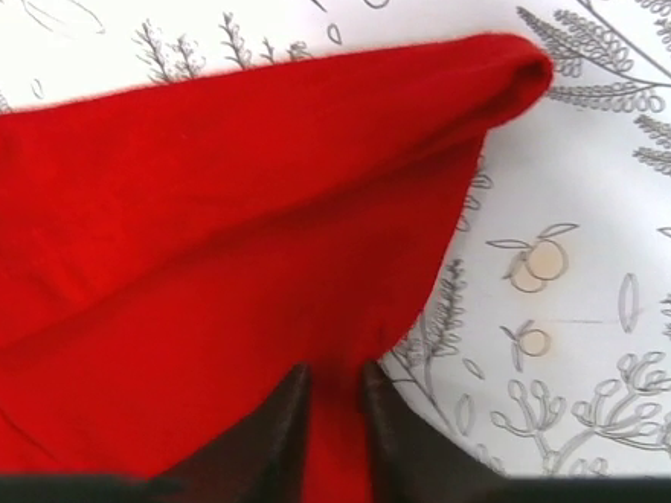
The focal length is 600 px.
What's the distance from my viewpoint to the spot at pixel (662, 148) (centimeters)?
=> 12.7
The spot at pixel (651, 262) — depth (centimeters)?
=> 13.3
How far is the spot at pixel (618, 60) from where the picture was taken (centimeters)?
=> 12.4
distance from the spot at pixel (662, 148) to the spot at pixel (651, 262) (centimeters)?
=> 2.5
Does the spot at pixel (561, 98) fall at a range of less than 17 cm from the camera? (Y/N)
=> Y
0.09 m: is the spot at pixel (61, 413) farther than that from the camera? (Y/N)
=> Y
